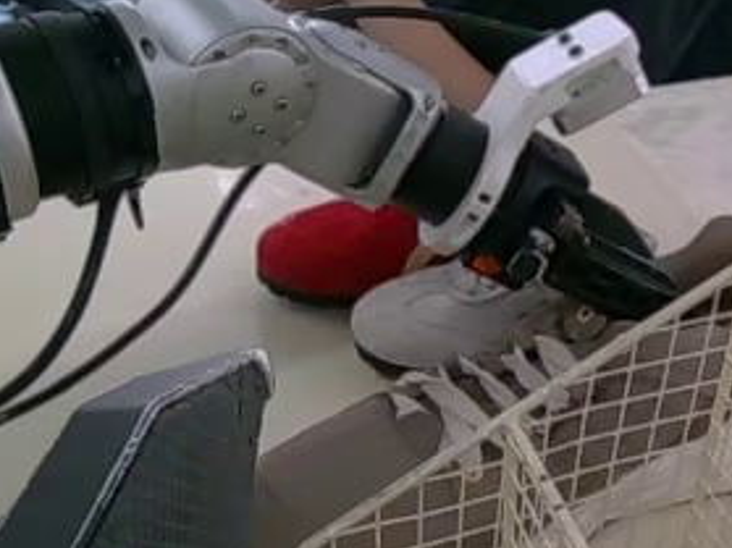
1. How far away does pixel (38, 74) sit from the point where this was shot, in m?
0.346 m.
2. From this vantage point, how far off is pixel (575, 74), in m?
0.411 m.
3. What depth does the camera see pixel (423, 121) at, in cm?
40.1 cm.
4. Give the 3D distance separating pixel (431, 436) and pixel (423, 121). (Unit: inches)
4.8 in.
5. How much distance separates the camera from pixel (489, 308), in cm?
51.0 cm.
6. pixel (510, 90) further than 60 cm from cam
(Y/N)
N.
